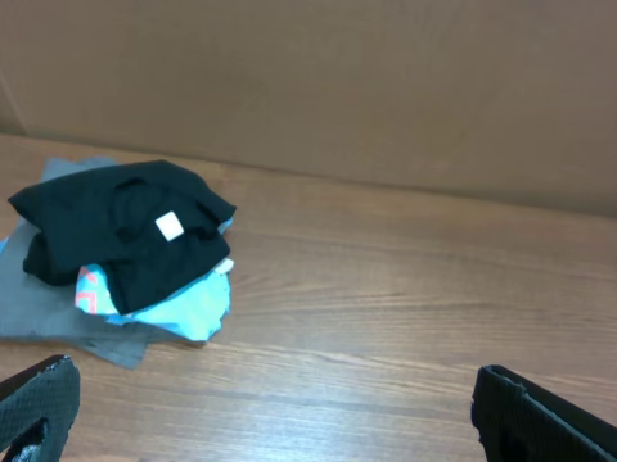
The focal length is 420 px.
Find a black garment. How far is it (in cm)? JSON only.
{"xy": [93, 209], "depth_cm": 52.8}
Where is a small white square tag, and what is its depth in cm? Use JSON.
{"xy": [167, 223], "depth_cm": 57.3}
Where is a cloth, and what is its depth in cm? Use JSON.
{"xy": [190, 312], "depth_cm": 58.7}
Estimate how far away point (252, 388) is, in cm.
59.0
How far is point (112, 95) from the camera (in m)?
0.721
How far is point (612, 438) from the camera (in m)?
0.061
